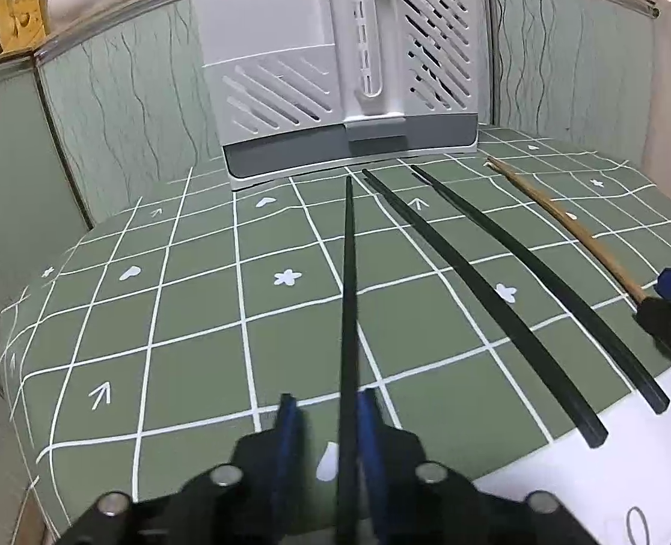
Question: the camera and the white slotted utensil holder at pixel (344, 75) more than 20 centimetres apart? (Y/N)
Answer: Y

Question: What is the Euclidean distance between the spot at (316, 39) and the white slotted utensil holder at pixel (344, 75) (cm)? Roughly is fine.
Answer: Straight line: 4 centimetres.

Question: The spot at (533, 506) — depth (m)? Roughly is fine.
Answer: The spot at (533, 506) sits about 0.06 metres away.

